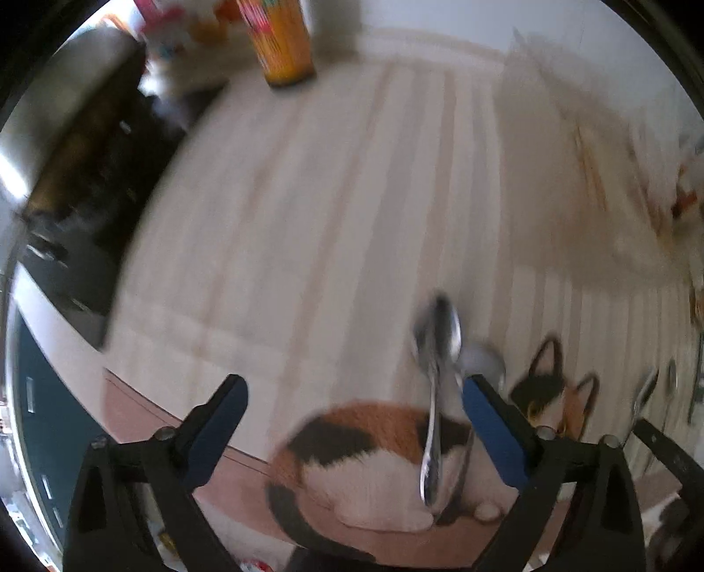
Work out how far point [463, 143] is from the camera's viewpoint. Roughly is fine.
The z-distance from the camera to point [463, 143] is 20 centimetres.

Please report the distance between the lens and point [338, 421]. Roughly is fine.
Point [338, 421] is at a depth of 18 centimetres.

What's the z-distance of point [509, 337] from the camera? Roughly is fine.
The distance from the camera to point [509, 337] is 17 centimetres.

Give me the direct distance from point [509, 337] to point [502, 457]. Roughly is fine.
The segment joining point [509, 337] and point [502, 457] has a length of 13 centimetres.

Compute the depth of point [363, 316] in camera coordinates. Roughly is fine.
From the viewpoint of this photo, point [363, 316] is 19 centimetres away.

